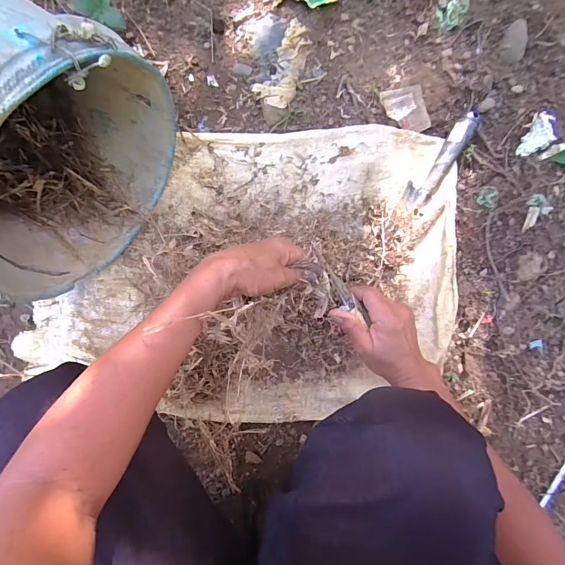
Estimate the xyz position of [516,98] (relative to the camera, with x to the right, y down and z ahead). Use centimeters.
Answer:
(37.0, -29.0, 60.5)

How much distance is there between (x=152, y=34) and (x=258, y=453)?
697 millimetres

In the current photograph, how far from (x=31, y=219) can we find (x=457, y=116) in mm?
682

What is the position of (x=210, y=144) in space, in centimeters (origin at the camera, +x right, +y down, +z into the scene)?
(-11.6, -21.6, 54.8)

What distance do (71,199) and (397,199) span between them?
19.84 inches

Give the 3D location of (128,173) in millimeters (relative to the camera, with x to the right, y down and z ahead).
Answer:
(-238, -166, 519)

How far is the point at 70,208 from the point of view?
498 mm

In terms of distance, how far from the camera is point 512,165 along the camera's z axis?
23.68 inches

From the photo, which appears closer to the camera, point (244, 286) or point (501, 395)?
point (244, 286)

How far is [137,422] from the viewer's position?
0.778 feet

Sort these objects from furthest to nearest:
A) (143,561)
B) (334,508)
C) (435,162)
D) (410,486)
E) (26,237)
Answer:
(435,162), (26,237), (143,561), (334,508), (410,486)

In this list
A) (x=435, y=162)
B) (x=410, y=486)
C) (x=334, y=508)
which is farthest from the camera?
(x=435, y=162)

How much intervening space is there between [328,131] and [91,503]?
1.813ft

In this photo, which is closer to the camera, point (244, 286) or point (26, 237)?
point (244, 286)

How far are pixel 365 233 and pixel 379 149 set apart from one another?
5.03 inches

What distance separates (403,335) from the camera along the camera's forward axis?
1.279 feet

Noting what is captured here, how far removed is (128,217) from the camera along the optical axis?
0.522 m

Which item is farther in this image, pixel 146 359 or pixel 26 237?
pixel 26 237

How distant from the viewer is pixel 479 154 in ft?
1.956

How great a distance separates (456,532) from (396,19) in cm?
70.7

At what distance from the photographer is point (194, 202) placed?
0.550 metres

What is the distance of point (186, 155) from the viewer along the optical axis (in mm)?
541

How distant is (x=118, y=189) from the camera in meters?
0.522
